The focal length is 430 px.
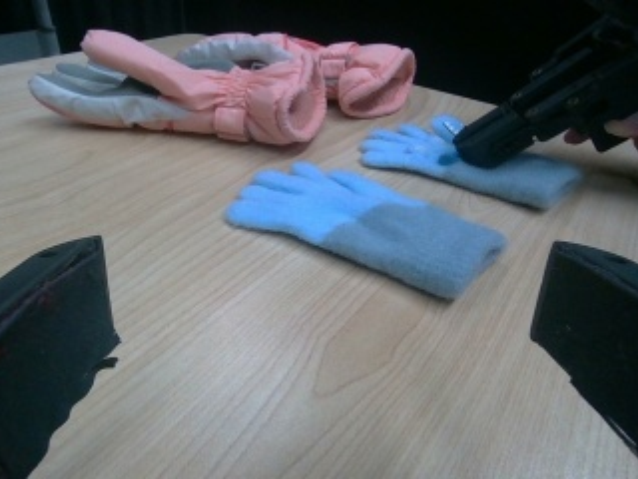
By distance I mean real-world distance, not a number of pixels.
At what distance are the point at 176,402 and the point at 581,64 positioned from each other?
289 mm

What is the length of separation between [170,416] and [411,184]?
0.202m

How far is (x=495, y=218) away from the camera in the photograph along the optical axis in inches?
10.13

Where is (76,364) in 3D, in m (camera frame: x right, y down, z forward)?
(-0.044, 0.023, 0.074)

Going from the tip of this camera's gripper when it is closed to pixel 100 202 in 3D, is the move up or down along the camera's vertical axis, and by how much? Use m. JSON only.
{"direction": "up", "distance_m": 0.028}

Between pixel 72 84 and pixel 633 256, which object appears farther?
pixel 72 84

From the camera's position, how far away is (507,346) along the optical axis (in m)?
0.177

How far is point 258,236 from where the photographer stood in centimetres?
22.0

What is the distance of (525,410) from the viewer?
15.4cm

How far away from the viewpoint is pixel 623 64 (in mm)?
234

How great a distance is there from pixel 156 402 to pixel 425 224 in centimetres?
14.6

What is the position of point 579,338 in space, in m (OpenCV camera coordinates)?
(0.047, 0.018, 0.083)

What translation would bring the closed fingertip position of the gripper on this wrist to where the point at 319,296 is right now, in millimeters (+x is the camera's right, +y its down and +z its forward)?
(1, 17, 75)

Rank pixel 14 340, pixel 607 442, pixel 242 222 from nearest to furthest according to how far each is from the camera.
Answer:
pixel 14 340
pixel 607 442
pixel 242 222

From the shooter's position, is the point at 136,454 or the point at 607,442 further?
the point at 607,442

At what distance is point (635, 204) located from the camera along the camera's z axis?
0.287 m

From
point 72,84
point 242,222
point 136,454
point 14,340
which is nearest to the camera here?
point 14,340

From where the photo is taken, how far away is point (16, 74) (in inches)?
15.76

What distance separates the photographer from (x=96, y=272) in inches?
3.19

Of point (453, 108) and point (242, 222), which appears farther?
point (453, 108)

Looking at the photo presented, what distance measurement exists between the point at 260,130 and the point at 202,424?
200 millimetres

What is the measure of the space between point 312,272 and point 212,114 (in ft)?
0.496

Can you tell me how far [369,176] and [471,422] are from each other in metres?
0.171

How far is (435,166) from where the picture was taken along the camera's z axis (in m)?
0.290

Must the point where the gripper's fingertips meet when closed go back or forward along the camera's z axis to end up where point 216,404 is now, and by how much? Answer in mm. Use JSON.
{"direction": "forward", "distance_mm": 27}

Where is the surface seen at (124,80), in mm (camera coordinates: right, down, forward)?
(-141, -115, 302)

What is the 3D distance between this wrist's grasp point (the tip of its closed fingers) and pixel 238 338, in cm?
6.7
